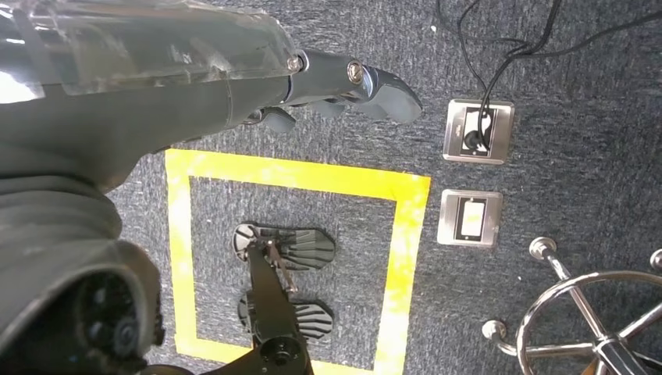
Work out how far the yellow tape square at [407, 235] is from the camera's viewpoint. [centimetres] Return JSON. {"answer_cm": 72.6}
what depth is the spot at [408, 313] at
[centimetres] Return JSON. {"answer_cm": 77.1}
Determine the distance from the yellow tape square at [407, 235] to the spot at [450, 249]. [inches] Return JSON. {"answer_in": 3.7}
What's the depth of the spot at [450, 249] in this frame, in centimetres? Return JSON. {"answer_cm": 71.9}
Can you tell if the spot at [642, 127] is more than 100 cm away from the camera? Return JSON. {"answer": false}
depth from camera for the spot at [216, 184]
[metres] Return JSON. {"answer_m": 0.770}
